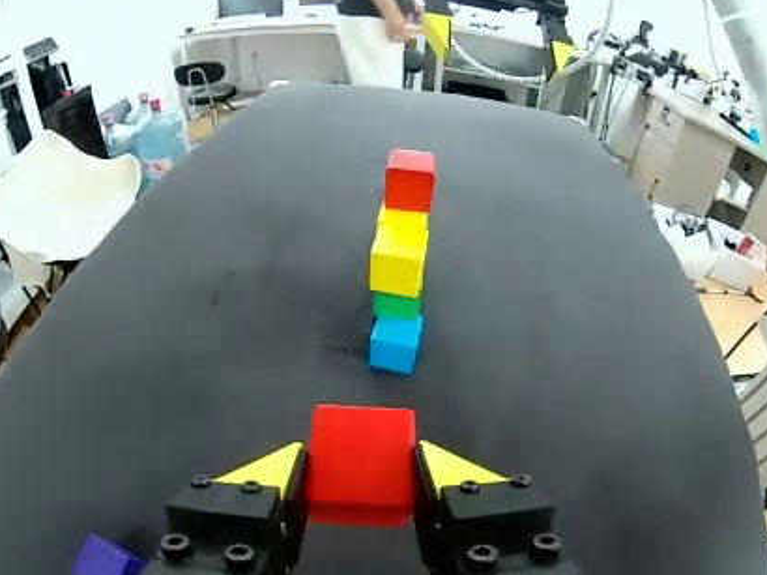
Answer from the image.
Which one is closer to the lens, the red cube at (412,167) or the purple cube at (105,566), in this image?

The purple cube

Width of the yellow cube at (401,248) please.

Approx. 3.1 cm

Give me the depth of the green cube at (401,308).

Approx. 25.7 cm

